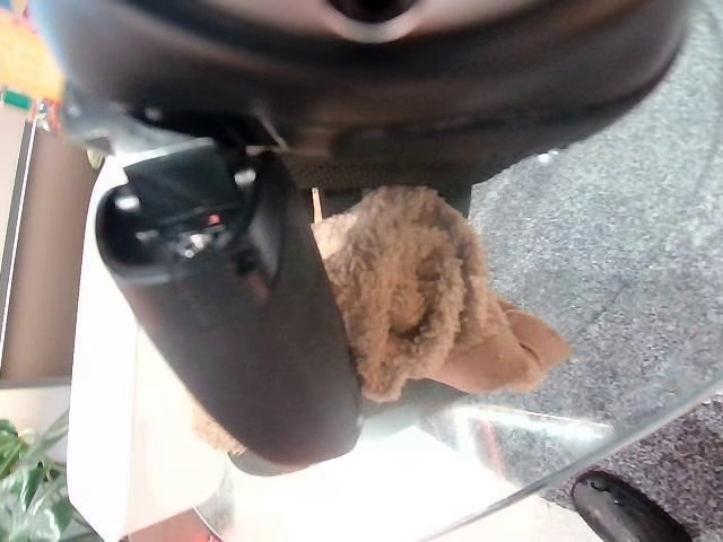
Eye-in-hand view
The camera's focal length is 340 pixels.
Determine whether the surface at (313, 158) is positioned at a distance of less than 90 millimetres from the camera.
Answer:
yes
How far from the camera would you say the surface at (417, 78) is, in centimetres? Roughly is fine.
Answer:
I'd estimate 5 centimetres.
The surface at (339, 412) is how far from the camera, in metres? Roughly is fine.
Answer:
It's roughly 0.09 metres from the lens.
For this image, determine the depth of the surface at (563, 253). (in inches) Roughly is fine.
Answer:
20 inches, roughly.
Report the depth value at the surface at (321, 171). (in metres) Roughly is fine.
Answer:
Looks like 0.07 metres.
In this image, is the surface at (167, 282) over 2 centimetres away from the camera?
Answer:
yes
